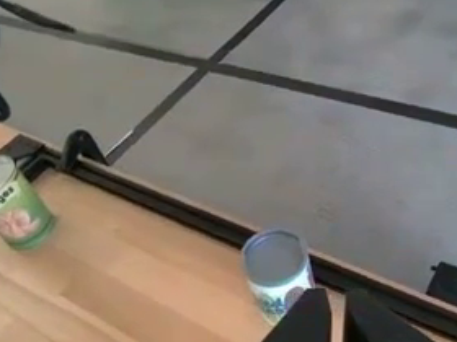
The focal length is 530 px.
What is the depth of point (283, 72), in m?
2.310
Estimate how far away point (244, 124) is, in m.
2.126
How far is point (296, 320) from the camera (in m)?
0.087
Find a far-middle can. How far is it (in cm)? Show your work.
Location: (276, 269)
Endpoints: (248, 286), (309, 258)
Apparent size = √((309 - 248)² + (286 - 258)²) = 67 px
Physical size ≈ 6.2 cm
Distance = focal length × physical size / apparent size = 530 × 6.2 / 67 = 49.0 cm
